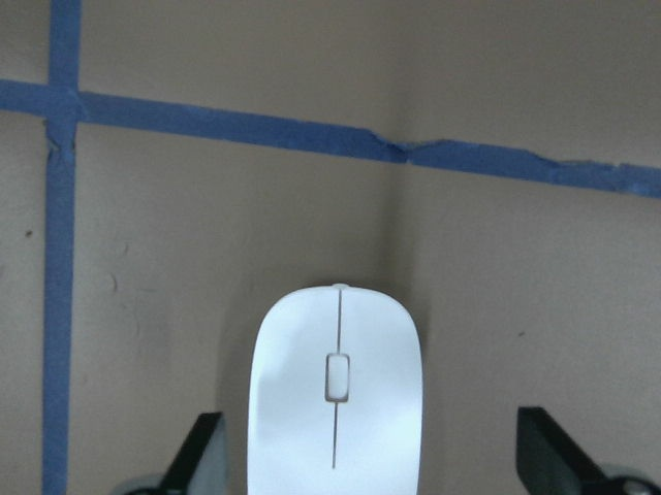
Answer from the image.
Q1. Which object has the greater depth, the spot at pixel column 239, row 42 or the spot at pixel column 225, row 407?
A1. The spot at pixel column 225, row 407.

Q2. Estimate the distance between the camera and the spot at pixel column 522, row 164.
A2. Approx. 6.4 in.

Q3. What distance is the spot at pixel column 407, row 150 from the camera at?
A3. Approx. 6.3 in.

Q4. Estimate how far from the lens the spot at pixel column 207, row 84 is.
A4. Approx. 6.2 in.

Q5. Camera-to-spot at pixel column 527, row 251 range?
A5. Approx. 6.6 in.

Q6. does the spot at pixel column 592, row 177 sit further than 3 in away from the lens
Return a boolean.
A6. True

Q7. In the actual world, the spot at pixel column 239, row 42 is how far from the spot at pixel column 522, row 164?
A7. Approx. 4.0 in.

